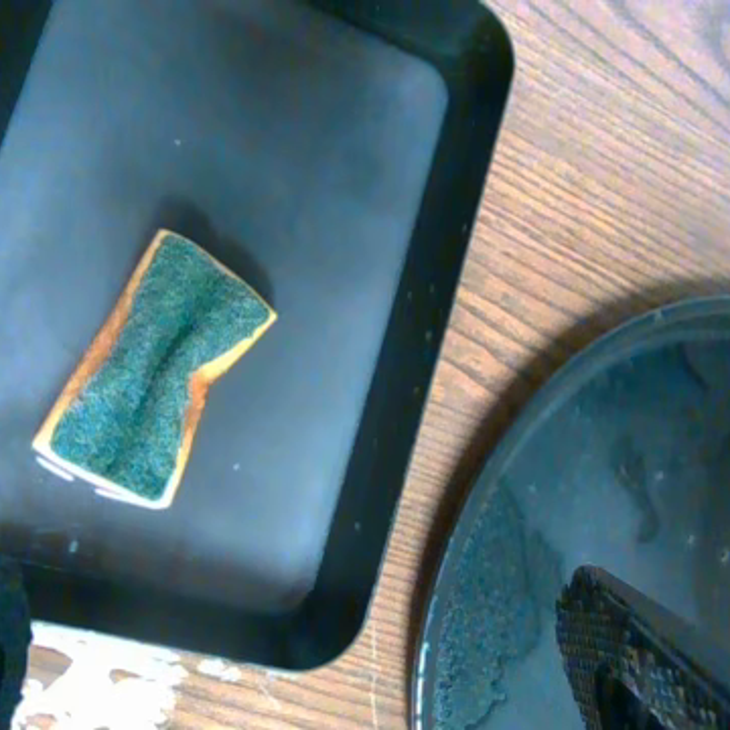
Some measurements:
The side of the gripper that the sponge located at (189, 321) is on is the left.
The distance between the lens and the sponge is 9 inches.
